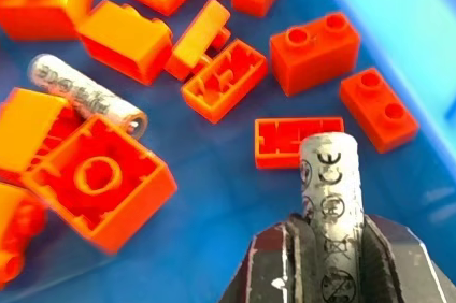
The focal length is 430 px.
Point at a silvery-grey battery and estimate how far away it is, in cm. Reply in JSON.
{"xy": [51, 74], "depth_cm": 15.3}
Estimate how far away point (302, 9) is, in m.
0.180
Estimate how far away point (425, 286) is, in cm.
6.8
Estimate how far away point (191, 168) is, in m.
0.152
